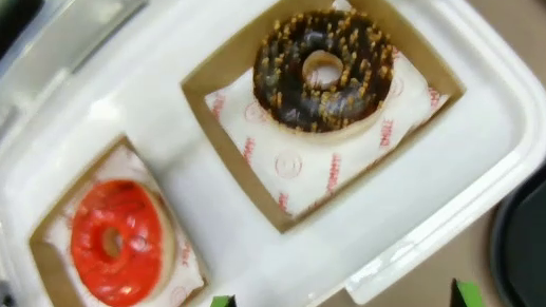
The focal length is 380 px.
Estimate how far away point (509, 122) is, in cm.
23.6
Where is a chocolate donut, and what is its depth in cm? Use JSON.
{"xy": [344, 39], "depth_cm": 23.0}
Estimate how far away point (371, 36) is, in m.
0.23
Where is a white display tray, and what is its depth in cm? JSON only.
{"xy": [487, 144], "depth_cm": 23.9}
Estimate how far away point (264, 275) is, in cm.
25.9
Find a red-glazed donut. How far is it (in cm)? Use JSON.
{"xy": [120, 234], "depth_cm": 24.0}
